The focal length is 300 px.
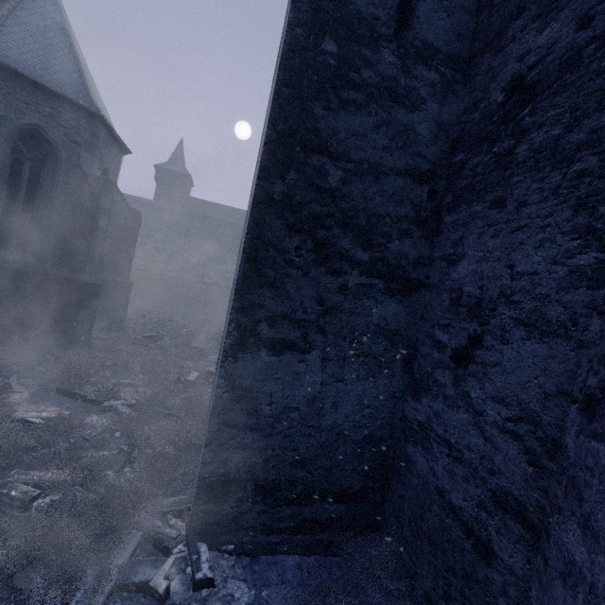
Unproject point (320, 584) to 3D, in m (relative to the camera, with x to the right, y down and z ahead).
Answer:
(0.19, 2.91, 3.12)

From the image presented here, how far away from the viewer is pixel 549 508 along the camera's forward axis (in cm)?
213

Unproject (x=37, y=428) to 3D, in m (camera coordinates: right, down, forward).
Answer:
(-4.04, 1.92, 4.61)

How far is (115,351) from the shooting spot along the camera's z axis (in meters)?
10.0

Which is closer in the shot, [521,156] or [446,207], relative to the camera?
[521,156]

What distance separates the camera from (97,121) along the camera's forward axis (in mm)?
9758

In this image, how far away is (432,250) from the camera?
4.01m

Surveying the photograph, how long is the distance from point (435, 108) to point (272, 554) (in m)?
5.95

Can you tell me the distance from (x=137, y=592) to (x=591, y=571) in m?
3.65

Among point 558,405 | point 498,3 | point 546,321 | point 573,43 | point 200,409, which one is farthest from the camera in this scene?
point 200,409

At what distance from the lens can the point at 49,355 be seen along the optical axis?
8.43 metres

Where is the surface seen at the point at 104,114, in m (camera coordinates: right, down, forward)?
(-6.87, -6.51, 10.49)

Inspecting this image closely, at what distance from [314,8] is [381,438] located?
528 centimetres

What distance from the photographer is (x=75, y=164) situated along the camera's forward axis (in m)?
9.35

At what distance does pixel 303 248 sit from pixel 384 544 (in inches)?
150

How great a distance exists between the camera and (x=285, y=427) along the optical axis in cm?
362

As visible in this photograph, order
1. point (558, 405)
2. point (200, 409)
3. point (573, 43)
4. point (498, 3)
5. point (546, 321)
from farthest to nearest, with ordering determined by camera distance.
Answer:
1. point (200, 409)
2. point (498, 3)
3. point (573, 43)
4. point (546, 321)
5. point (558, 405)

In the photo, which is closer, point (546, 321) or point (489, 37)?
point (546, 321)

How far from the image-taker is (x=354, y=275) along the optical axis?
376cm

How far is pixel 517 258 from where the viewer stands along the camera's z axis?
110 inches

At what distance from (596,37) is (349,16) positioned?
2.51 metres

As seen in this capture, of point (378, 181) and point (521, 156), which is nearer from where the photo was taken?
point (521, 156)

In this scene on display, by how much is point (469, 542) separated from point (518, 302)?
2208mm
